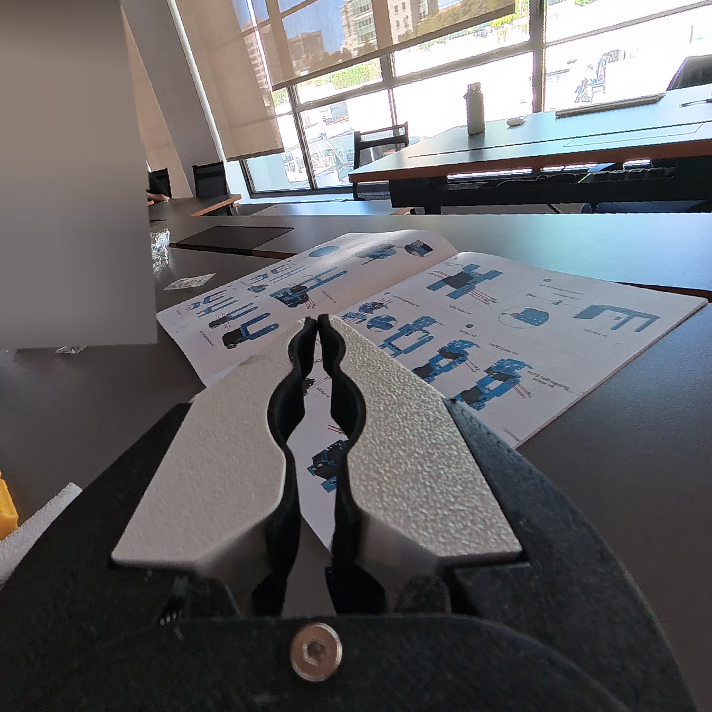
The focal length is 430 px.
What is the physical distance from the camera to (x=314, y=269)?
464mm

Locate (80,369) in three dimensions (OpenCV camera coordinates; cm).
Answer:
(-27.1, 1.5, 39.2)

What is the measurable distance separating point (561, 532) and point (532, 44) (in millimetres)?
3728

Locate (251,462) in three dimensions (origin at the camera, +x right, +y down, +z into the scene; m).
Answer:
(-0.020, 0.020, 0.079)

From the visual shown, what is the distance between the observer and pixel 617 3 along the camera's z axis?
263.0 cm

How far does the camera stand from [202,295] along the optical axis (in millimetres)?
509

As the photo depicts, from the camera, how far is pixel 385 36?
3492mm

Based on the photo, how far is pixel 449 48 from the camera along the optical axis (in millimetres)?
3282

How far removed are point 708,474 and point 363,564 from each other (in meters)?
0.18

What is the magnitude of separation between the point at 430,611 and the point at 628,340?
268 millimetres

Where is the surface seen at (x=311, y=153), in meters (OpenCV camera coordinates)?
(-0.528, -2.207, 4.633)

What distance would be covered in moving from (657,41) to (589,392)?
11.187ft

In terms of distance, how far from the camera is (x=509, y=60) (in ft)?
10.18

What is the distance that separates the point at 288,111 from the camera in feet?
14.69

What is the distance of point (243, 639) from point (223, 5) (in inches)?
217.93

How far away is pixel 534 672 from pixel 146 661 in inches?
1.75

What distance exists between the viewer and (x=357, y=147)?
112.53 inches

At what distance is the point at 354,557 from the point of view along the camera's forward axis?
0.07m
